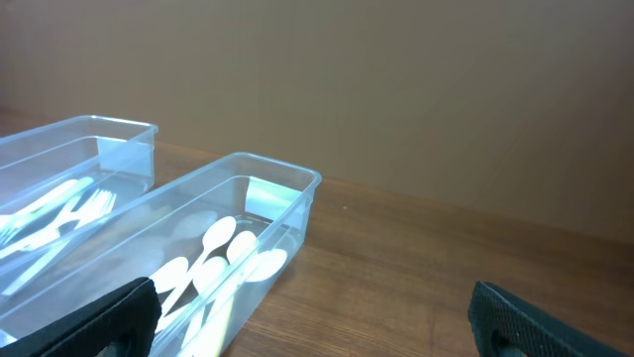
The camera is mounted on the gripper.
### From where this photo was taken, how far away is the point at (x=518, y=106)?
Close to 20.0 in.

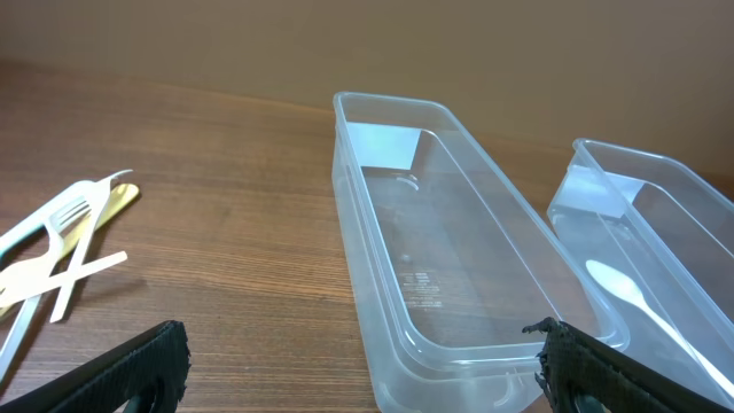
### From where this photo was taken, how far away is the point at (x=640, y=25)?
Close to 20.9 in.

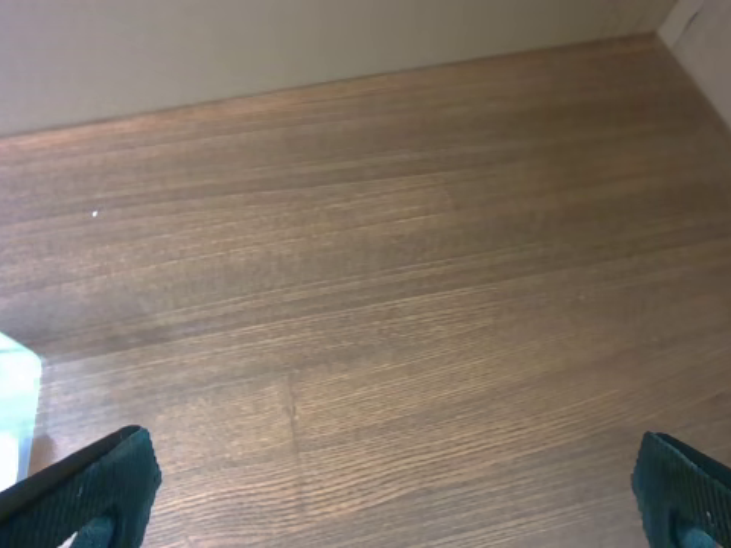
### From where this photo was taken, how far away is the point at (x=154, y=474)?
Close to 3.9 in.

